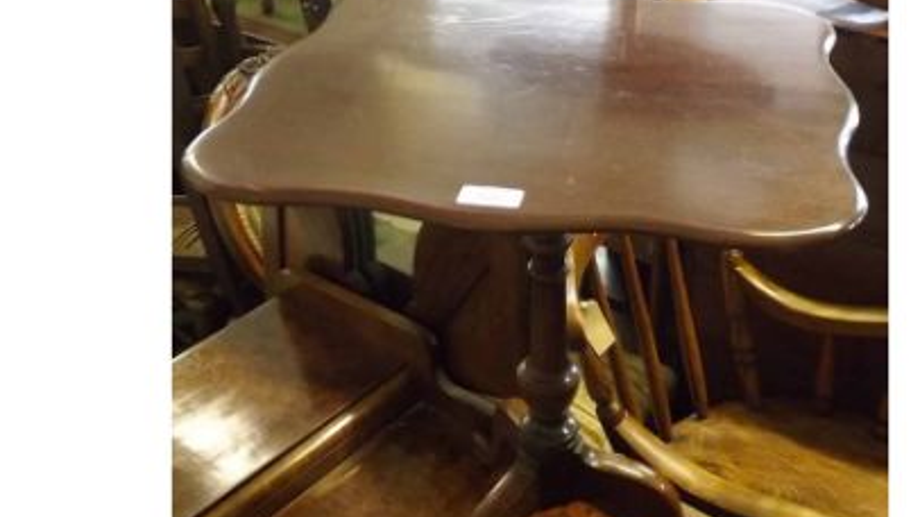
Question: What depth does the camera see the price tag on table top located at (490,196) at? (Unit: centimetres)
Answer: ~109.3 cm

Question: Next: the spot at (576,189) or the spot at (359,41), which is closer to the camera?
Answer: the spot at (576,189)

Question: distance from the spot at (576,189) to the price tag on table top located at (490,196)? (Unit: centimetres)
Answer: ~6.6 cm

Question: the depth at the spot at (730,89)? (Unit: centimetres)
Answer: ~122.5 cm

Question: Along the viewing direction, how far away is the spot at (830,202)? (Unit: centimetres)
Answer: ~109.3 cm

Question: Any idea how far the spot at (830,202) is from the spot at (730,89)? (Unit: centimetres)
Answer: ~18.1 cm

